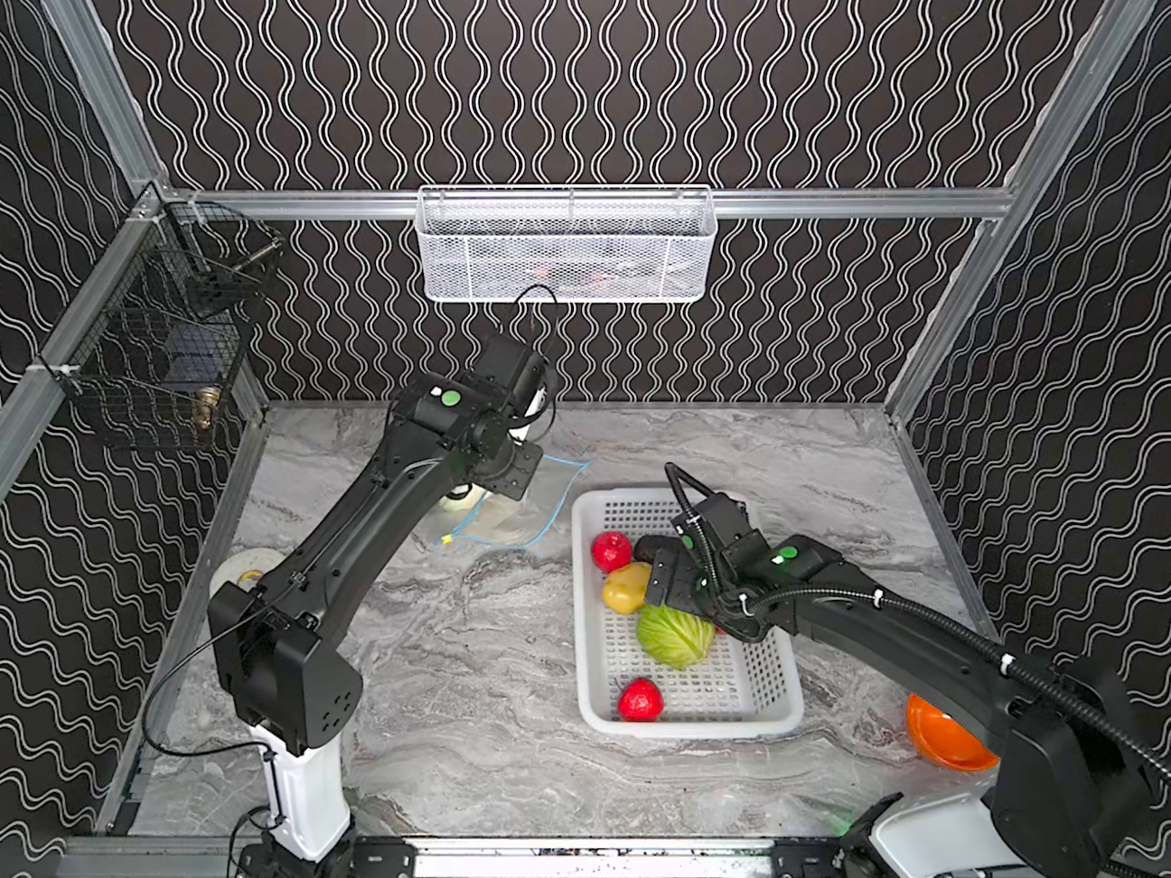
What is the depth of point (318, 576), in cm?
48.2
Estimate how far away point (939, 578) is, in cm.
100.8
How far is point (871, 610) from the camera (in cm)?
53.9
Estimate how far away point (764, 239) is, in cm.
102.6
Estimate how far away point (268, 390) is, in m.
1.250
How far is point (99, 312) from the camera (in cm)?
77.9
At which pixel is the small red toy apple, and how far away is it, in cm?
(613, 551), 97.1 cm
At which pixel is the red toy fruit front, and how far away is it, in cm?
(640, 700), 83.1 cm
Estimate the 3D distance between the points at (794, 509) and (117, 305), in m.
0.990
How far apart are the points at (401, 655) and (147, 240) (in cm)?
64.5
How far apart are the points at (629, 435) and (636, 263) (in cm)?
32.2
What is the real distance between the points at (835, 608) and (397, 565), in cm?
66.1
